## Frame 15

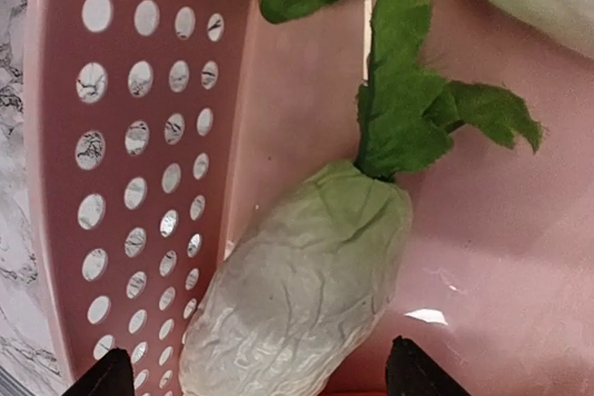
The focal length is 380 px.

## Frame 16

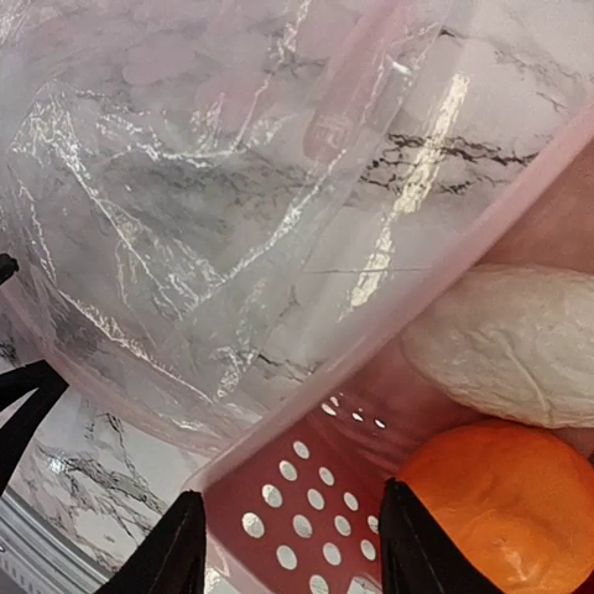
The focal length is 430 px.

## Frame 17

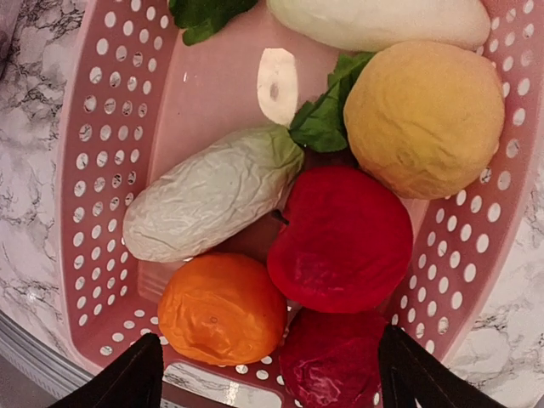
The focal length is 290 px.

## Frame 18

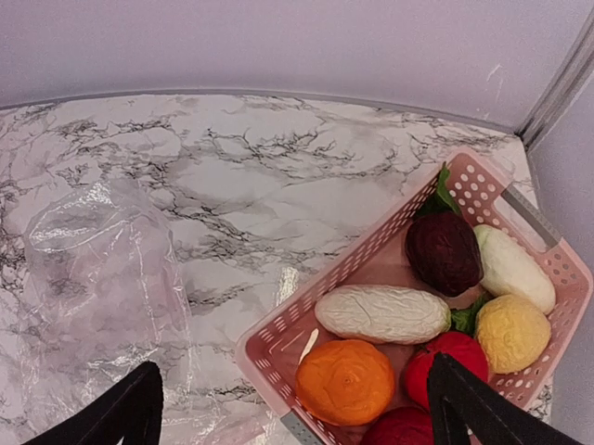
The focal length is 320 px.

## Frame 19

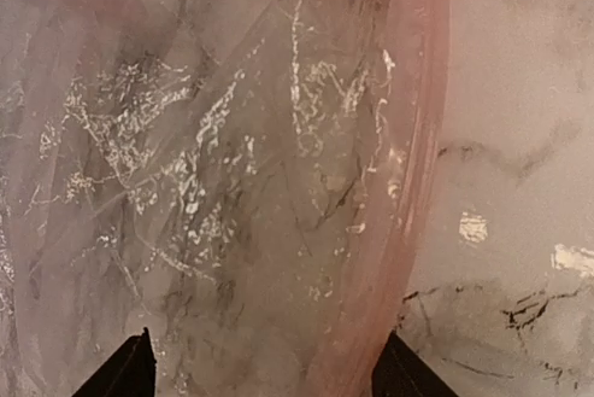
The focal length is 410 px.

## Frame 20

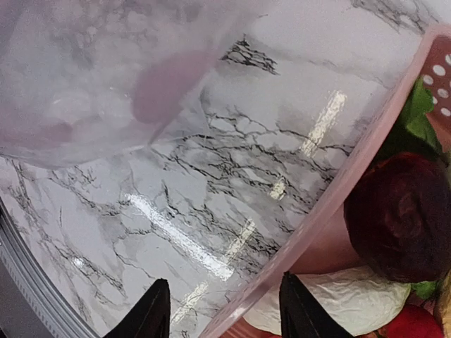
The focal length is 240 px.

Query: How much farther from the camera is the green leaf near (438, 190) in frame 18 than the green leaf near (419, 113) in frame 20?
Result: 8.1 inches
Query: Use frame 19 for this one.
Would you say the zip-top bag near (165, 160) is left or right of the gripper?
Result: Left
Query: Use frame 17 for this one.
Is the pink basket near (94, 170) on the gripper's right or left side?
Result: Left
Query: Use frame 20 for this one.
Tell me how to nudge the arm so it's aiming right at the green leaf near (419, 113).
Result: Right by 3.6 inches, up by 2.9 inches
